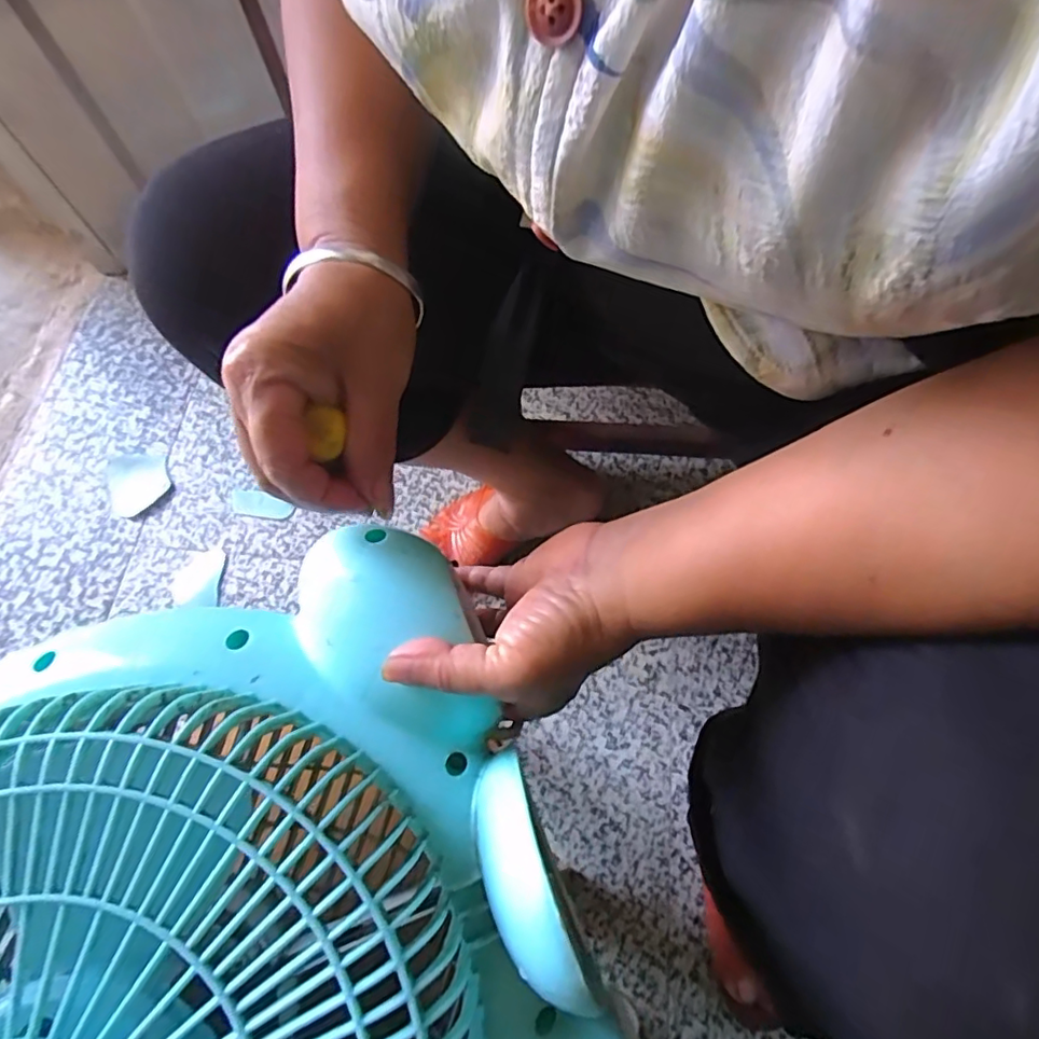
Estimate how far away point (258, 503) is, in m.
0.709
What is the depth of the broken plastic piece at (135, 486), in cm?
72.0
